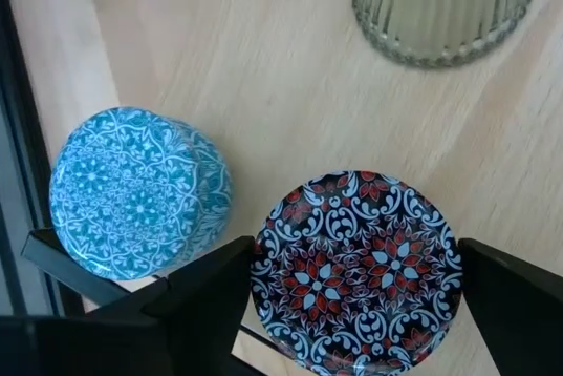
Moving the purple holder at (356, 271) over to the blue holder at (136, 191) requires a horizontal shift in the frame to the left.
In this picture, the olive-green holder at (440, 26) is positioned, with respect to the blue holder at (136, 191), to the right.
Considering only the image's vertical axis, the way the purple holder at (356, 271) lies from the olive-green holder at (440, 26) is down.
the on-screen vertical direction for getting the blue holder at (136, 191) to the purple holder at (356, 271) is down
